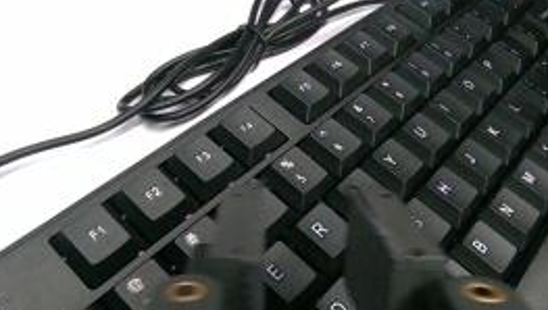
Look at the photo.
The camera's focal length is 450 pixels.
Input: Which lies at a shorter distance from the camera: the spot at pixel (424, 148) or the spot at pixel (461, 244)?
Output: spot at pixel (461, 244)
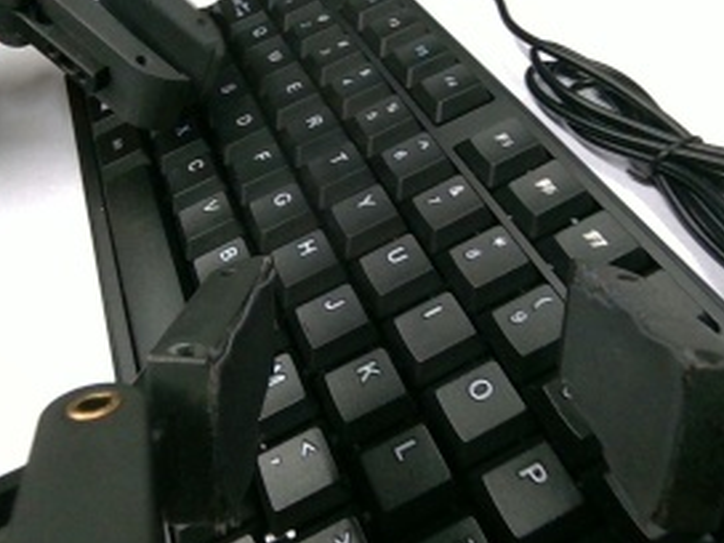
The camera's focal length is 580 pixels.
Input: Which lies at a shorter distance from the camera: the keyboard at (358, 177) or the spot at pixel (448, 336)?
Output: spot at pixel (448, 336)
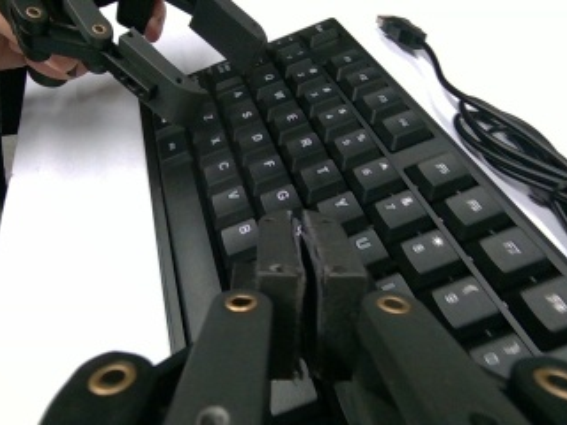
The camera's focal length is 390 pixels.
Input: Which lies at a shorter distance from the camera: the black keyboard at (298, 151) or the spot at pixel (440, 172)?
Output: spot at pixel (440, 172)
